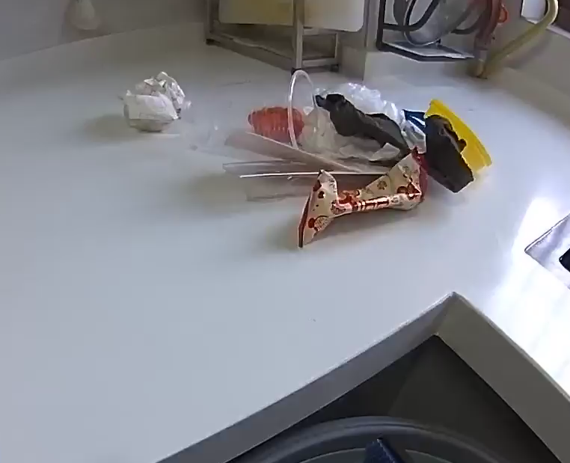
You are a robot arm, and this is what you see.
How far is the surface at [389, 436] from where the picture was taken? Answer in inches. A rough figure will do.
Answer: 10 in
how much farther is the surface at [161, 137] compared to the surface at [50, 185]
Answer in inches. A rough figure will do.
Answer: 3 in
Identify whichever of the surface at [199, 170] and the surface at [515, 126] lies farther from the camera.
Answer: the surface at [515, 126]
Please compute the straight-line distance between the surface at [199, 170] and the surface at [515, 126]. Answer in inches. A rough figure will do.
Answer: 18 in
